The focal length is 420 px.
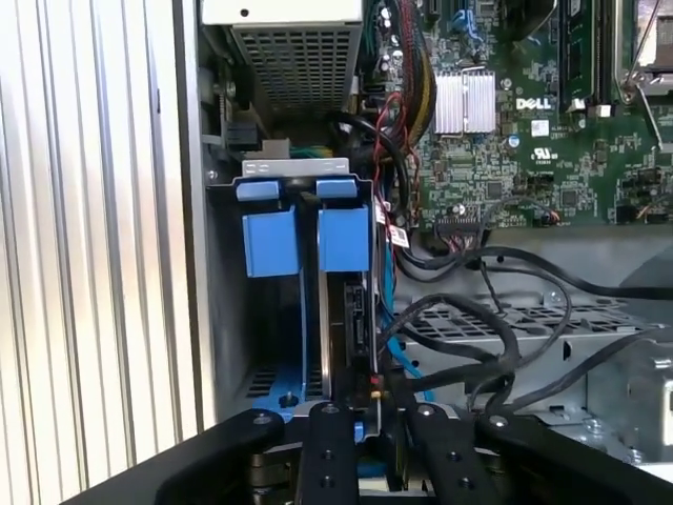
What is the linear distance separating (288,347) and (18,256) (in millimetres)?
219

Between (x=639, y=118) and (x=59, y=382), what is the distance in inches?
19.39

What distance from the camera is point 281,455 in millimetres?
98

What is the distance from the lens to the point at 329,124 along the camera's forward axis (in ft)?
0.915

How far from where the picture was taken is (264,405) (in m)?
0.206

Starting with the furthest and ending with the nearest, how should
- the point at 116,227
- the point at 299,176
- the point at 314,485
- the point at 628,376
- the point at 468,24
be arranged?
the point at 116,227 > the point at 468,24 > the point at 628,376 > the point at 299,176 > the point at 314,485

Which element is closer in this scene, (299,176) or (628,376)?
(299,176)

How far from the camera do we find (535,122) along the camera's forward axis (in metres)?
0.311

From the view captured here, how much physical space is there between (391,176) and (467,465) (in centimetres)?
20.9

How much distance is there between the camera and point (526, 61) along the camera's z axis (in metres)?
0.308

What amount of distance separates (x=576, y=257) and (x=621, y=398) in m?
0.149

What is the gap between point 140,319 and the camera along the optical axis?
323 mm

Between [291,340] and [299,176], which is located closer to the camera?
[299,176]

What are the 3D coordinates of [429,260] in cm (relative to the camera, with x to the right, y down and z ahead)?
(7.0, 0.2, 31.4)

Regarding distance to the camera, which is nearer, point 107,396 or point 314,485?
point 314,485

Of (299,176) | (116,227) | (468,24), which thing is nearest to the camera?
(299,176)

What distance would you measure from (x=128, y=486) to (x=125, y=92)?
31.6cm

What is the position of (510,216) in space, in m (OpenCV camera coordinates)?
(0.133, -0.032, 0.317)

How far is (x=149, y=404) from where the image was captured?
0.327m

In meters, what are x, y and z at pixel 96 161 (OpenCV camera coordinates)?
(-0.183, -0.074, 0.315)

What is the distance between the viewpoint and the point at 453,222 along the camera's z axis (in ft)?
1.025

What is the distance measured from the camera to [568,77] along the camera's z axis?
0.987 feet

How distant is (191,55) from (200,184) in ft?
0.160
